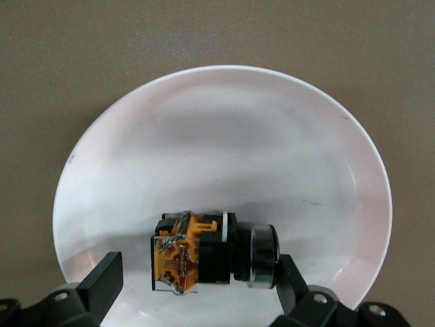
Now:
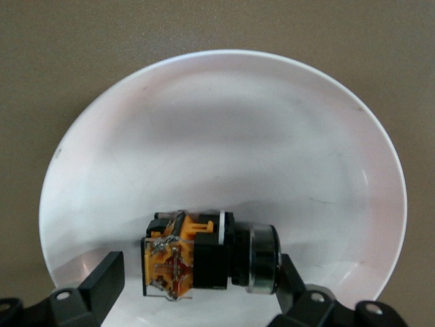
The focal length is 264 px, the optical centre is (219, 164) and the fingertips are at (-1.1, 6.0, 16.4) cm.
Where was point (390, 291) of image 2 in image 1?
[381, 288]
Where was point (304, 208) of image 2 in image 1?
[298, 208]
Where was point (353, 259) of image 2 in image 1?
[345, 257]
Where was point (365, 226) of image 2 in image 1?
[355, 226]
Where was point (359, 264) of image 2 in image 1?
[350, 262]
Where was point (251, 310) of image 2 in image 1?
[252, 304]
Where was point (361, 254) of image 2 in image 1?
[352, 252]
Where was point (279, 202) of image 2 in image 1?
[275, 203]
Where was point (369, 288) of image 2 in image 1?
[360, 284]
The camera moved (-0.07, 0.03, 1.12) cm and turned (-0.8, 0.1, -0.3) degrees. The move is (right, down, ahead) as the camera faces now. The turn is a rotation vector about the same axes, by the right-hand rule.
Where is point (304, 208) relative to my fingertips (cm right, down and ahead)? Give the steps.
Match in image 1: (298, 208)
Lens distortion: small
Corrected for the turn = (298, 208) rotated by (0.8, -0.1, 0.3) degrees = (297, 205)
Disparity in x = 297 - 304 = -7 px, too small to triangulate
Estimated depth ≈ 14.7 cm
Right of the camera = (x - centre x) · depth / focal length = (304 - 219) · 14.7 / 264 = 4.7 cm
Down from the camera = (y - centre y) · depth / focal length = (208 - 164) · 14.7 / 264 = 2.4 cm
Offset = (right, down, depth) - fingertips = (4.7, 2.4, 14.7) - (-1.1, 6.0, 16.4) = (5.8, -3.6, -1.7) cm
If I closed now, would that point be between the fingertips? no
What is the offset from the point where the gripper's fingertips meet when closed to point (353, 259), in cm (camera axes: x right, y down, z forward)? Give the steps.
Match in image 1: (345, 257)
Lens distortion: small
Corrected for the turn = (345, 257) rotated by (0.8, -0.1, 0.3) degrees = (343, 253)
Disparity in x = 343 - 353 = -10 px
Pixels from centre = 343 - 219 = 124 px
Depth = (focal length · move right - pixels from centre · move ahead) / disparity = (264 · (-0.07) - 124 · 1.12) / (-10) = (-18.48 - 138.88) / (-10) = -157.36 / (-10) = 15.7 cm
Right of the camera = (x - centre x) · depth / focal length = (353 - 219) · 15.7 / 264 = 8.0 cm
Down from the camera = (y - centre y) · depth / focal length = (259 - 164) · 15.7 / 264 = 5.6 cm
Offset = (right, down, depth) - fingertips = (8.0, 5.6, 15.7) - (-1.1, 6.0, 16.4) = (9.1, -0.4, -0.7) cm
If I closed now, would that point be between the fingertips? no
